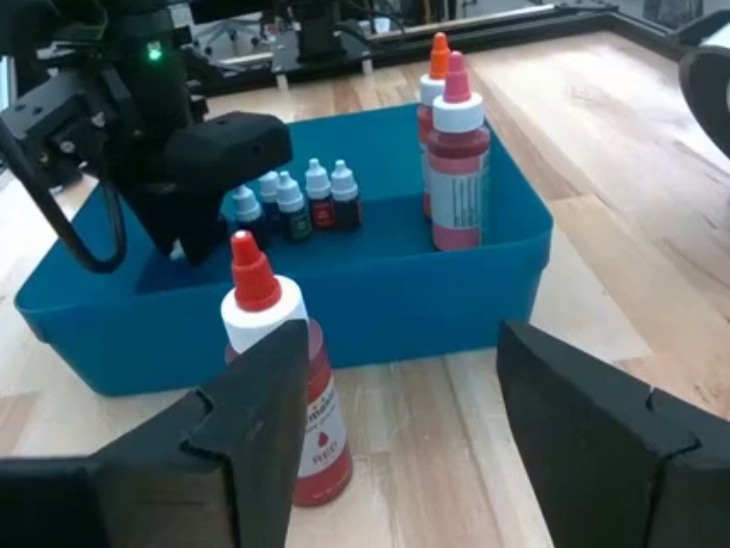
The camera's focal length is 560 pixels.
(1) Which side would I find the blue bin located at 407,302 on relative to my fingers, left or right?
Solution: right
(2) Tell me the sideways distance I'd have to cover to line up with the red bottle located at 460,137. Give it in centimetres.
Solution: right 4.8 centimetres
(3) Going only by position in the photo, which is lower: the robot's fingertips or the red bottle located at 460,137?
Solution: the robot's fingertips
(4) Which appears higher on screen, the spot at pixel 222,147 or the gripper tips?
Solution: the spot at pixel 222,147
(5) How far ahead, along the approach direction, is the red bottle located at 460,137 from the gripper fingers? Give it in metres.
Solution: ~0.206 metres
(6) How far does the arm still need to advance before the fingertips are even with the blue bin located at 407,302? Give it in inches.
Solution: ~5.2 inches
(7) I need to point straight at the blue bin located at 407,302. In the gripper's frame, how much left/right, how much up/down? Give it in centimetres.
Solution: right 1.5 centimetres, then down 5.8 centimetres
